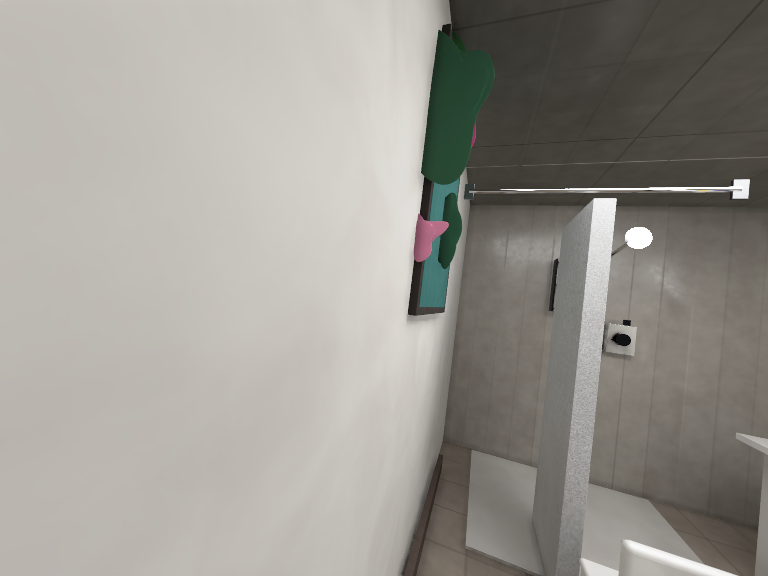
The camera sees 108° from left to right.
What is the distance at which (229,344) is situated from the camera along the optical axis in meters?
0.282

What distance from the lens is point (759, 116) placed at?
1405 mm

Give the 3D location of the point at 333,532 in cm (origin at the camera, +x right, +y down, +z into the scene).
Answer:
(-10.3, 49.9, 57.1)

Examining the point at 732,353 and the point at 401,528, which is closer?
the point at 401,528

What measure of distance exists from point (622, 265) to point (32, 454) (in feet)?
11.407

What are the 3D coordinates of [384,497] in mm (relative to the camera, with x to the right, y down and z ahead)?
(2, 697, 931)

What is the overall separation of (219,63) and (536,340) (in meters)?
3.150

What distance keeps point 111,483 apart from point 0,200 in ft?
0.630

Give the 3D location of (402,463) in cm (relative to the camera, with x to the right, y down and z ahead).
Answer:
(7.6, 72.0, 114.9)

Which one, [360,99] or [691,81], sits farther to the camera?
[691,81]

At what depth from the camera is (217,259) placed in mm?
259

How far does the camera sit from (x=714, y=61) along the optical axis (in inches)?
45.41

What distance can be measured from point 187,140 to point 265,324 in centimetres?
19.1

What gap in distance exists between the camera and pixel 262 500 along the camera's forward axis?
354 millimetres

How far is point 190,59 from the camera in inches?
8.60

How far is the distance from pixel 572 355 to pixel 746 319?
2135 millimetres

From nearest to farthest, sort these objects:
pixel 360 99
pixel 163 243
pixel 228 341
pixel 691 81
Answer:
pixel 163 243, pixel 228 341, pixel 360 99, pixel 691 81

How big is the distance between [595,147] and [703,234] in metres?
1.617

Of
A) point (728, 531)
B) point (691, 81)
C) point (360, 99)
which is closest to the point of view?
point (360, 99)

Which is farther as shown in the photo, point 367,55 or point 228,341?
point 367,55

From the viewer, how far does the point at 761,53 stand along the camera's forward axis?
3.604ft

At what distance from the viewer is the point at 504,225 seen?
9.789 ft

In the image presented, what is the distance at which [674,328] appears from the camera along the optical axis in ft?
8.097
